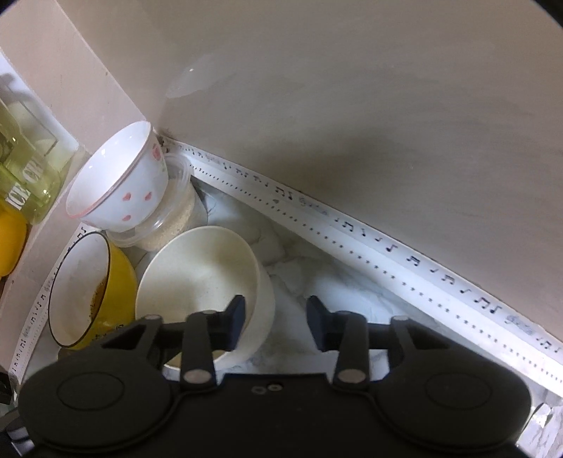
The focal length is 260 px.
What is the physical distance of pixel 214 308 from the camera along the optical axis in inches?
8.97

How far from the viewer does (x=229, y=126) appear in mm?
157

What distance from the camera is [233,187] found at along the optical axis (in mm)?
215

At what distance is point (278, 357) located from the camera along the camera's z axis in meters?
0.189

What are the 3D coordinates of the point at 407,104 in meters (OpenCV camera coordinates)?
(0.040, -0.041, 0.064)

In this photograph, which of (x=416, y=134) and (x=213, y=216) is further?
(x=213, y=216)

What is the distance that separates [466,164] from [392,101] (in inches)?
1.23

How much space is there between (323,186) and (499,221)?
9.6 cm

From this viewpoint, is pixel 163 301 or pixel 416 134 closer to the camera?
pixel 416 134

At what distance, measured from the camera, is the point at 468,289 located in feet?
0.363

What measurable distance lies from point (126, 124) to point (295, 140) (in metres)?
0.238

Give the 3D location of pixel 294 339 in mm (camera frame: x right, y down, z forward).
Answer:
(14, 77, 192)

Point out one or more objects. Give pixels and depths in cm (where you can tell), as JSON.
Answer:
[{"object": "cream bowl", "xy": [197, 271], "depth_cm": 22.8}, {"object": "clear plastic container", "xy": [169, 222]}, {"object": "white rose-printed bowl", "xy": [120, 180], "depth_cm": 16.5}, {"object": "marble desk", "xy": [338, 292], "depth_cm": 19.8}, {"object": "yellow bowl", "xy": [92, 289], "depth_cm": 26.6}]

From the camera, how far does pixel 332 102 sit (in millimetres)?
86

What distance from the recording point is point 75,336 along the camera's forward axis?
0.703ft

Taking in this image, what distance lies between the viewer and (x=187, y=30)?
3.59 inches

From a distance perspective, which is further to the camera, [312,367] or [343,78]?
[312,367]
